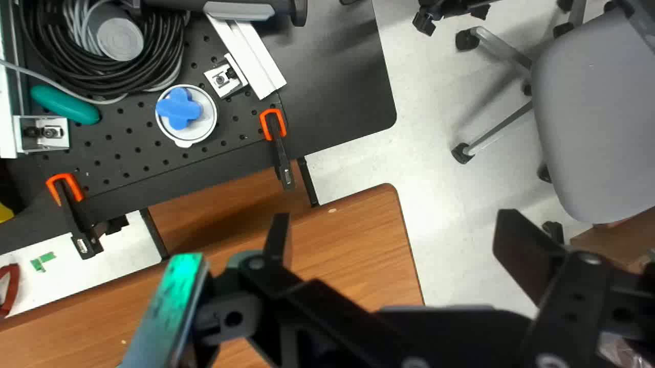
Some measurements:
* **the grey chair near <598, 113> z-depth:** 33.4 inches
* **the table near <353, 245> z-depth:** 20.7 inches
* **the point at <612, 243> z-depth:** 53.1 inches
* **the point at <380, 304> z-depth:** 22.0 inches
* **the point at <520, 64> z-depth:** 47.0 inches
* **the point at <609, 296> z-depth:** 3.7 inches
